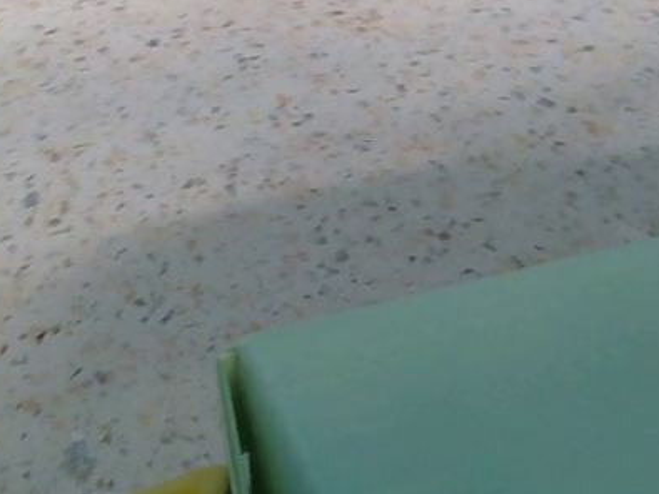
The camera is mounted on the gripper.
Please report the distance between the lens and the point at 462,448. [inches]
around 2.5 in
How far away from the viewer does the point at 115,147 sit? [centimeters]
around 18.1 cm
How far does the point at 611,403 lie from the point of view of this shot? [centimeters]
around 6.9 cm
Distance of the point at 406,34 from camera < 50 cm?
yep
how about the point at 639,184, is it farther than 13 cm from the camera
yep
